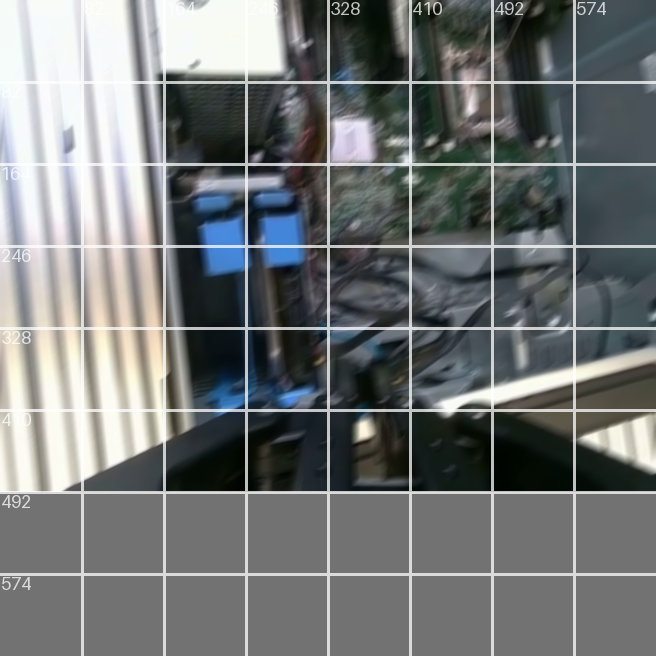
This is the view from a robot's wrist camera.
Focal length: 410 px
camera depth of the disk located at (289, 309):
8.5 inches
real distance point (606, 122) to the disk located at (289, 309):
15.2 inches
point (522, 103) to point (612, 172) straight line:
4.5 inches
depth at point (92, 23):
13.5 inches
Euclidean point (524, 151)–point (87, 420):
18.8 inches
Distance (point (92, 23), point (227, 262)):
11.3 inches
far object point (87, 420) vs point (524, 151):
point (524, 151)
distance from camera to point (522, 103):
17.1 inches
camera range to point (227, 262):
8.0 inches
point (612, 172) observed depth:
15.9 inches
